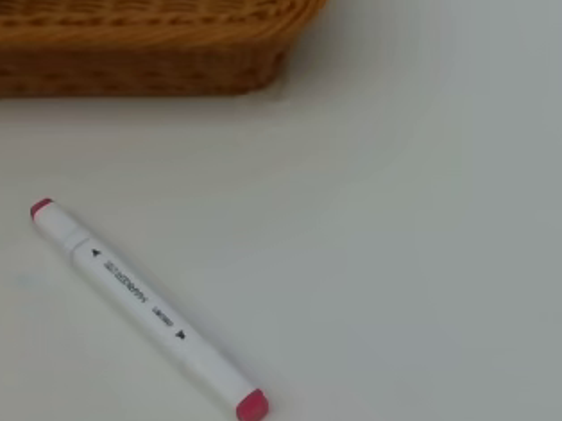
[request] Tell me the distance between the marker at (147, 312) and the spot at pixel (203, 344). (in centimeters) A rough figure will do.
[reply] 3 centimeters
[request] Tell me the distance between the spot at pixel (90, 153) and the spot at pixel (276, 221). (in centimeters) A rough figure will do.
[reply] 10 centimeters
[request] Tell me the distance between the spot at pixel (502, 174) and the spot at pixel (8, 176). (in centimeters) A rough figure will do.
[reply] 23 centimeters
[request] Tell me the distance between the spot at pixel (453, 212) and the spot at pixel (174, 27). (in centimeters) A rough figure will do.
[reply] 15 centimeters
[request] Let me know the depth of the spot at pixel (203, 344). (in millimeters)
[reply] 428 millimeters
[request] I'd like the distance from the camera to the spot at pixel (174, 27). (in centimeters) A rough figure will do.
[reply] 48 centimeters
